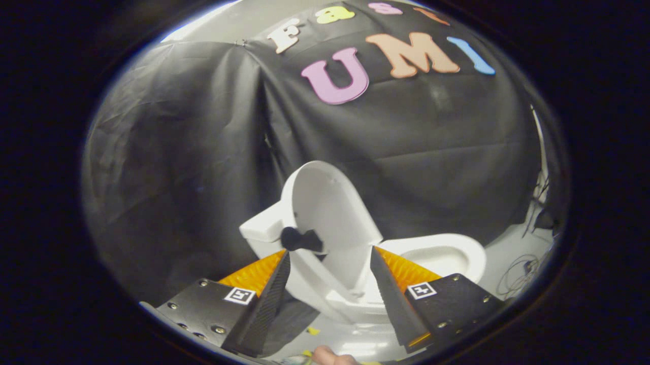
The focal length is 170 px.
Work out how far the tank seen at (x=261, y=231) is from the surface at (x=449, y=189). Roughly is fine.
79 centimetres
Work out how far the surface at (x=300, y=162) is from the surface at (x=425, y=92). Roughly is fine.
72 centimetres
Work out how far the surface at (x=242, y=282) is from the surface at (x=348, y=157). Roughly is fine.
79 centimetres
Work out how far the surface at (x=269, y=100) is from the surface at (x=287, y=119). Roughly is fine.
17 centimetres
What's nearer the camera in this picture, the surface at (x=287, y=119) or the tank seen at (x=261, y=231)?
the tank seen at (x=261, y=231)
